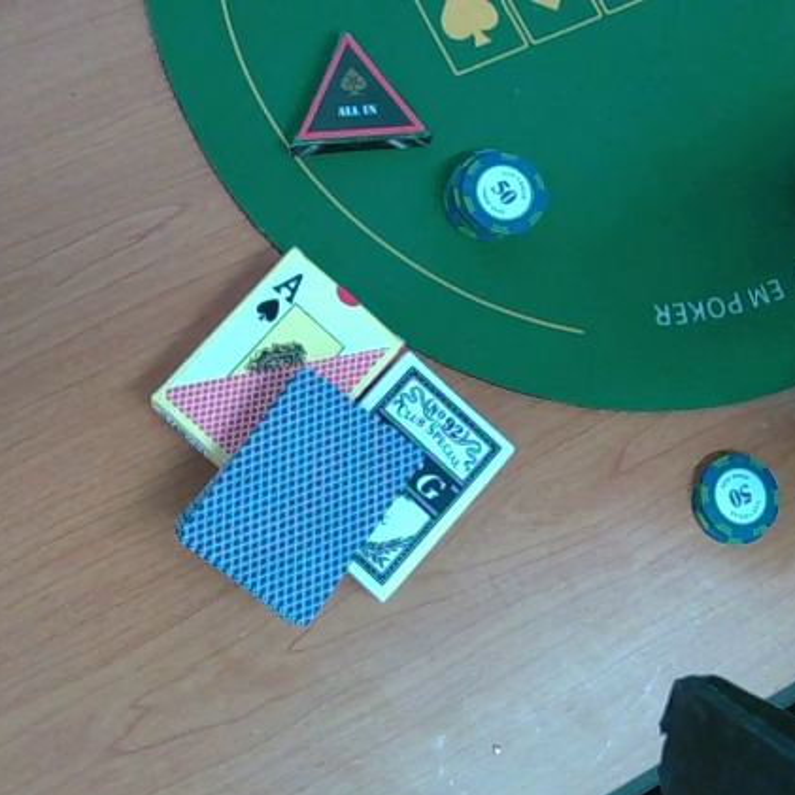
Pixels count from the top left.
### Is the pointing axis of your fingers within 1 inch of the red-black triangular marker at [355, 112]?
No.

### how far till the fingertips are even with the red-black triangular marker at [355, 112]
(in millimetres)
308 millimetres.

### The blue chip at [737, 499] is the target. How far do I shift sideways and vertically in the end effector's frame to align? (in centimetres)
Right 19.5 centimetres; down 9.2 centimetres.

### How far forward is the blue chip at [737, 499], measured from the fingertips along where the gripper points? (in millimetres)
234 millimetres.

